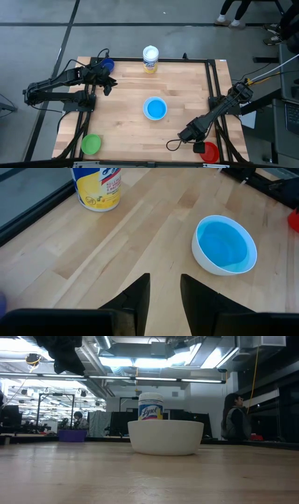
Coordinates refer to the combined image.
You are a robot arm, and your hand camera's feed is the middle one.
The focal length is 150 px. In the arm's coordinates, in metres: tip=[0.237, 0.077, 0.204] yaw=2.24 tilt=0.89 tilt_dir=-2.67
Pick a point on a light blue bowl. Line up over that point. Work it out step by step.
Light blue bowl: pixel (222, 248)
Where the gripper would land: (130, 317)
Error right in the picture ≈ 0.230 m
Error up in the picture ≈ 0.174 m
Picture right, in the arm's axes = (cos(yaw), sin(yaw)) = (cos(2.24), sin(2.24)) = (-0.620, 0.784)
Picture up, in the arm's axes = (-sin(yaw), cos(yaw)) = (-0.784, -0.620)
Move = error right × picture right + error up × picture up = 0.230 × (-0.620, 0.784) + 0.174 × (-0.784, -0.620) = (-0.279, 0.072) m
Target = tip + move = (0.237, 0.077) + (-0.279, 0.072) = (-0.042, 0.149) m
Length of the move = √((-0.279)² + 0.072²) = 0.288 m
Lined up already (within 0.02 m)? 0.288 ≥ 0.02, so no
